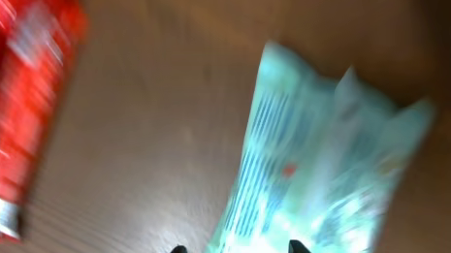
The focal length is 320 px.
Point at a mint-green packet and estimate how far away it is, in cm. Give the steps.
Location: (332, 139)
Endpoints: (238, 176), (380, 223)
Apparent size = sqrt((380 - 238)**2 + (223 - 176)**2) = 150 px
Actual size ~ 7.9 cm
Depth = focal length * actual size / apparent size = 320 * 7.9 / 150 = 16.9 cm
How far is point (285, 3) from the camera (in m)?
0.165
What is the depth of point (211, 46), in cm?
17.3
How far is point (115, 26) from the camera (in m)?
0.181
